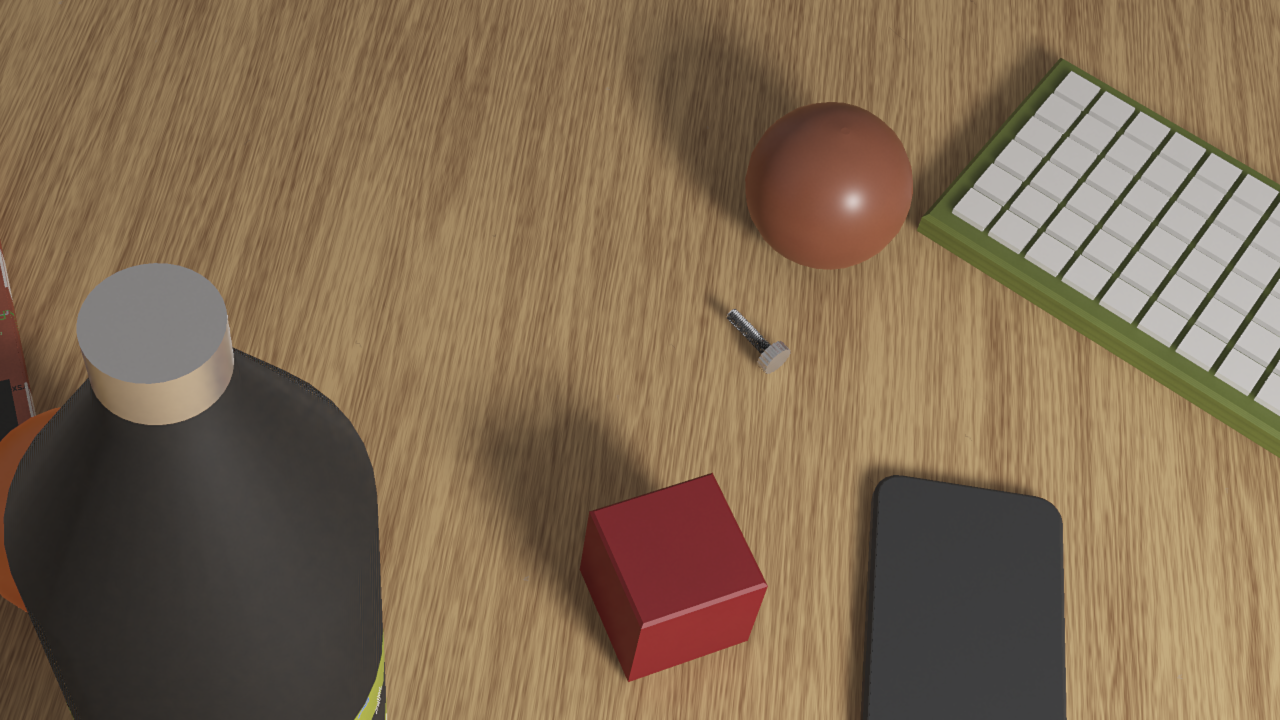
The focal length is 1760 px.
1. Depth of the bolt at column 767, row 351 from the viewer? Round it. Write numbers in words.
seventy-three centimetres
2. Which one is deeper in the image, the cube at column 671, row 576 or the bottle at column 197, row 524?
the cube
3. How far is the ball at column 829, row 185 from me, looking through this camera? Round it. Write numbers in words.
seventy-two centimetres
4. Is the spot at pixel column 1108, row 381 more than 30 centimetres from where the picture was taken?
yes
